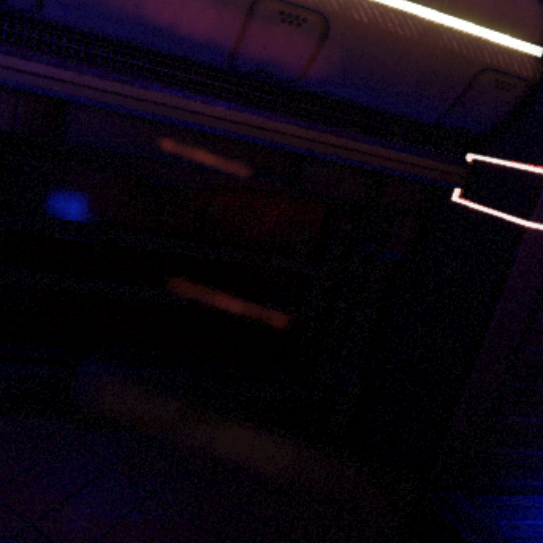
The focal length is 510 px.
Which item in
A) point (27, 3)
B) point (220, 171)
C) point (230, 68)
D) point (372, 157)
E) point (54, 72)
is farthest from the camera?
point (220, 171)

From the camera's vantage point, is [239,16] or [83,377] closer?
[239,16]

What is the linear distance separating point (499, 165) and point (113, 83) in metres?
3.25

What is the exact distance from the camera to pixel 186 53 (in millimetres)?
3463

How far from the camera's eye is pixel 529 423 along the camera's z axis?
5.35 metres

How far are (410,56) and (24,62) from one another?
278cm

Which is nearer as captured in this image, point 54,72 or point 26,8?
point 26,8

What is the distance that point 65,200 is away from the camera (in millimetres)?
4449

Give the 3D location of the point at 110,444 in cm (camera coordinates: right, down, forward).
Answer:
(-153, 158, 475)

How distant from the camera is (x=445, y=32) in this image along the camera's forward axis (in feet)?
12.4

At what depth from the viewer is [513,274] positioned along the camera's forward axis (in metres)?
4.32

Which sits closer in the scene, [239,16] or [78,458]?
[239,16]

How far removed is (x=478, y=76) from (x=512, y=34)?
0.41 meters

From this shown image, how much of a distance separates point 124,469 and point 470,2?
4.73m

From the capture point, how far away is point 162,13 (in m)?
3.15

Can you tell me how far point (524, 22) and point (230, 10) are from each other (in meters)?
2.38

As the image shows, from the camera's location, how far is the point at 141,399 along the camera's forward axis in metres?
5.05

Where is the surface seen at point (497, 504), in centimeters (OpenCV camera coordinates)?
(212, 219, 543)

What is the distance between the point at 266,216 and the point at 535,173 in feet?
7.75

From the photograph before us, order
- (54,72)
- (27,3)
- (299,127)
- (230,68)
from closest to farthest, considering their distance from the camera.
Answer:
(27,3) → (54,72) → (230,68) → (299,127)

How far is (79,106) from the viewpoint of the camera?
13.3ft

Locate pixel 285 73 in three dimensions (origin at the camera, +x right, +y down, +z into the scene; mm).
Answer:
(91, -1505, 3718)

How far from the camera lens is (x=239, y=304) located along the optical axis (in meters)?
5.39
